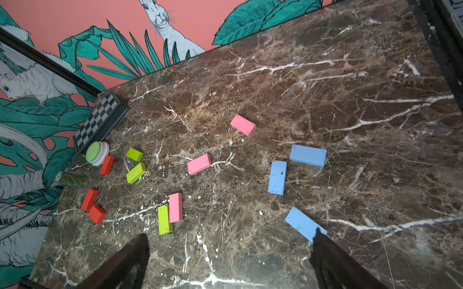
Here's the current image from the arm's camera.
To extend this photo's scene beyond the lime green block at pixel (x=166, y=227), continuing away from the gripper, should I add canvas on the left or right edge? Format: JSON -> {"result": "left"}
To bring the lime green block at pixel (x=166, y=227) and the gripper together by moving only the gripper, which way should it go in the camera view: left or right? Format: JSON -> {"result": "left"}
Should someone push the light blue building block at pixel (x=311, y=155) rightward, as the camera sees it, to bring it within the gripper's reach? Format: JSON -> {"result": "no"}
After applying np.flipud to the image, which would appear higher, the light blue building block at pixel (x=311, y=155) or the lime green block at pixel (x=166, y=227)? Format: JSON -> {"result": "the lime green block"}
